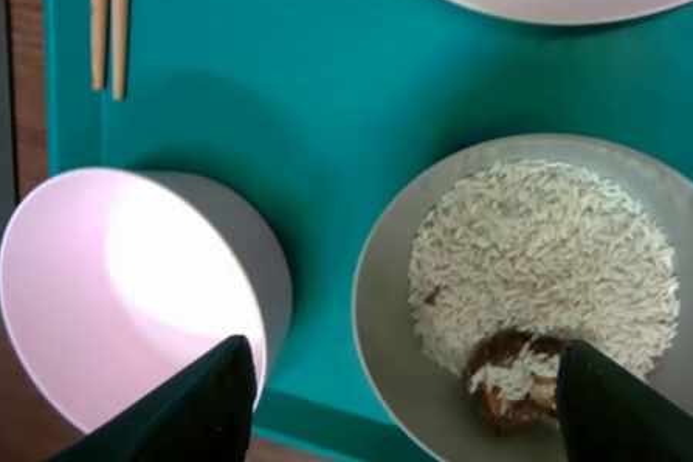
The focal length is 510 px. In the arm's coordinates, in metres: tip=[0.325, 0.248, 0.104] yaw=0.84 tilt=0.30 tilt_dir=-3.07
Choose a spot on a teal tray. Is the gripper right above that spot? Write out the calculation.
Teal tray: at (320, 79)
Spot straight below the gripper: (460, 219)
Offset right in the image ≈ -0.059 m
Offset up in the image ≈ 0.049 m
Image right, in the arm's axes = (cos(yaw), sin(yaw)) = (cos(0.84), sin(0.84)) = (0.667, 0.745)
Image up, in the arm's axes = (-sin(yaw), cos(yaw)) = (-0.745, 0.667)
Move = offset right × image right + offset up × image up = -0.059 × (0.667, 0.745) + 0.049 × (-0.745, 0.667) = (-0.076, -0.011) m
Target = tip + move = (0.325, 0.248) + (-0.076, -0.011) = (0.249, 0.237) m
Length of the move = √((-0.076)² + (-0.011)²) = 0.077 m
Lined up (within 0.02 m)? 0.077 ≥ 0.02, so no
